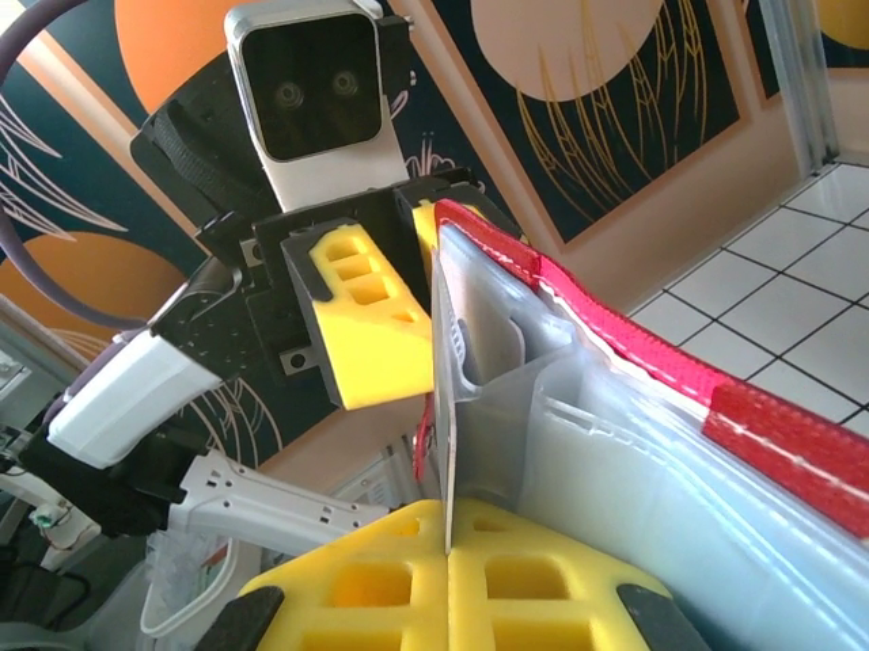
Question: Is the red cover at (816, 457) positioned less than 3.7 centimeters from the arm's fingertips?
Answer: No.

